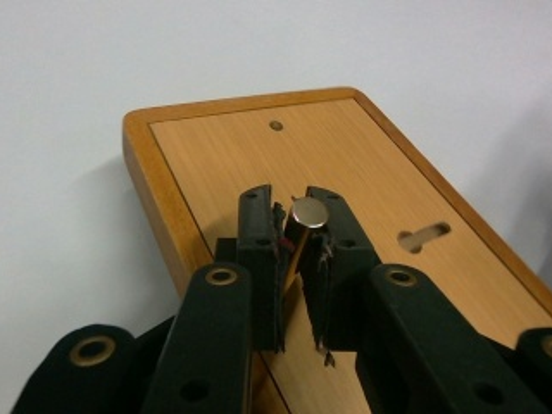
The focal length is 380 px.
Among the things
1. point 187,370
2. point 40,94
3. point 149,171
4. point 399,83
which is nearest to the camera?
point 187,370

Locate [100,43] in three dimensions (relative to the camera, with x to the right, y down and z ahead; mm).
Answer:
(-102, -95, 212)

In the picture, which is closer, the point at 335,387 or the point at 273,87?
the point at 335,387

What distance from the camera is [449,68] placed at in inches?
10.27

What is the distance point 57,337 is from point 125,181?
0.068 meters

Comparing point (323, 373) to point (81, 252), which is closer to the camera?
point (323, 373)

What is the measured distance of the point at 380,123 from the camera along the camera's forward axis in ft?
0.573

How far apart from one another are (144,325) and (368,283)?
88 mm

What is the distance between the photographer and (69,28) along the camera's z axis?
0.215 meters

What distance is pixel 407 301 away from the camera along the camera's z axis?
0.066m

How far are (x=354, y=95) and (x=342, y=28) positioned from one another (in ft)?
0.372

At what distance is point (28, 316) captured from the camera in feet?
0.398

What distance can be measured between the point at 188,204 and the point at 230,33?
172 millimetres

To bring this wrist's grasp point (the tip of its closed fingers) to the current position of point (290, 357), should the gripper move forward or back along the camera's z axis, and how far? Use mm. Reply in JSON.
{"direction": "back", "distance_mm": 27}

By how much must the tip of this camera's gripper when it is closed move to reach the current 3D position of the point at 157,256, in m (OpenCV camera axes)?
(-0.049, 0.011, 0.029)

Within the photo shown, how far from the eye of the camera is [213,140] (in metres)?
0.132

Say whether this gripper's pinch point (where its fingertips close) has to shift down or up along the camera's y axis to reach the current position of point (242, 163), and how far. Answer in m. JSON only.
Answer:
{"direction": "up", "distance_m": 0.022}

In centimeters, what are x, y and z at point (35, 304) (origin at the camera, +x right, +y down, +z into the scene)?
(-8.3, 3.4, 12.4)

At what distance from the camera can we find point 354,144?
160 mm

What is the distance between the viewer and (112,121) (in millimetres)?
179

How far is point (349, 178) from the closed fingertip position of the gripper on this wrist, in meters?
0.041

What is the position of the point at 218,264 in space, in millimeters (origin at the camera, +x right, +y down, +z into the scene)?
(-12, 12, 75)

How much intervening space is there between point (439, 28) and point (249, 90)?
178 millimetres

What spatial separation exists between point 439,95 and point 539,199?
8.4 cm

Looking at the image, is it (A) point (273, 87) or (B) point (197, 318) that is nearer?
(B) point (197, 318)

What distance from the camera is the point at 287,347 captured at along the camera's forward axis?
0.288 feet

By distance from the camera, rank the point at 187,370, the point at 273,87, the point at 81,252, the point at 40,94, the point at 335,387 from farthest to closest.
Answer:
the point at 273,87
the point at 40,94
the point at 81,252
the point at 335,387
the point at 187,370
